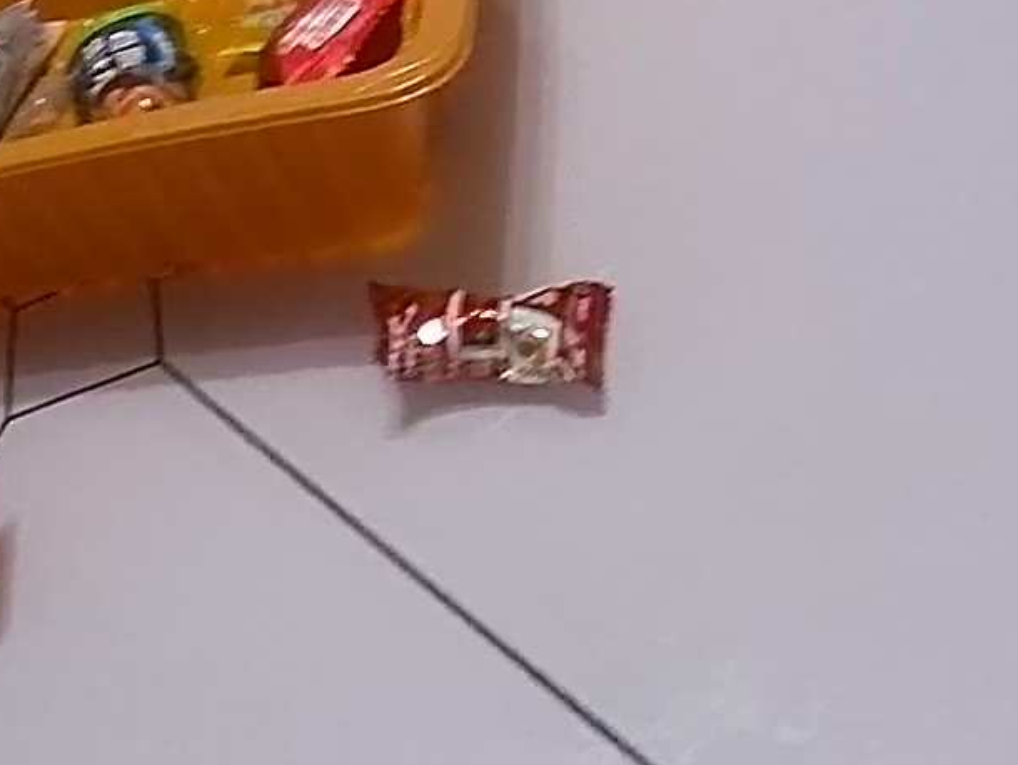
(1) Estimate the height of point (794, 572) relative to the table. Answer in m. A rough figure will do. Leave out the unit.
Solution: 0.00
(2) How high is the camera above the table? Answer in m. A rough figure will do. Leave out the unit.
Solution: 0.21
